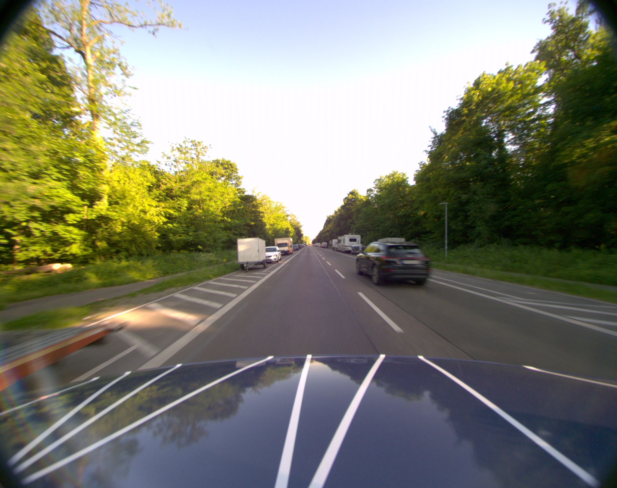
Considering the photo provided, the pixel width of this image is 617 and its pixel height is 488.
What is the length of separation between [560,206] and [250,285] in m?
22.7

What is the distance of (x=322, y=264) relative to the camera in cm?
1735

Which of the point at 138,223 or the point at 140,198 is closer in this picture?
the point at 138,223

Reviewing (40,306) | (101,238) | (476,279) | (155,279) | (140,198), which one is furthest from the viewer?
(140,198)

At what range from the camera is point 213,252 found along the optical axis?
21.2 meters

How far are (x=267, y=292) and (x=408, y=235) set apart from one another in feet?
104

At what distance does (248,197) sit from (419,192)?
93.3 ft

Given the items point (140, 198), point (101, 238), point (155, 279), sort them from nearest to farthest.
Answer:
1. point (155, 279)
2. point (101, 238)
3. point (140, 198)

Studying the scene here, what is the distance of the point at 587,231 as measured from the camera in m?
16.0

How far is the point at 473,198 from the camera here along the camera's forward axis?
19.0 m

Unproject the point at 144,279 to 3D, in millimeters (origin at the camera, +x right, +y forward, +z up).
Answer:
(-8891, 11663, -1792)

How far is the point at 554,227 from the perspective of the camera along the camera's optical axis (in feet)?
50.8

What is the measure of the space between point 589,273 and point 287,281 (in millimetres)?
12868

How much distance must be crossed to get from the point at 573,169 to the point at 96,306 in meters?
27.0

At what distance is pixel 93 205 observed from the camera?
14916mm

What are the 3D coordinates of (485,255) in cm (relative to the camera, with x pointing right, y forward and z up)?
(1314, 1614, -68)

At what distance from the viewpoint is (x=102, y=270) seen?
10690mm

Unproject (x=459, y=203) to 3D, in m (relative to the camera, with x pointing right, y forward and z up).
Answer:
(14.66, 21.21, 4.19)

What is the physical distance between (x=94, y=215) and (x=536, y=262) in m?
26.4

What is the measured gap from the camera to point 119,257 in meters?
14.7

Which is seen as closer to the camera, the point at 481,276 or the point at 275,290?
the point at 275,290

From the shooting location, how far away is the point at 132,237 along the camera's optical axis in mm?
15702

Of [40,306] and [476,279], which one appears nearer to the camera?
[40,306]
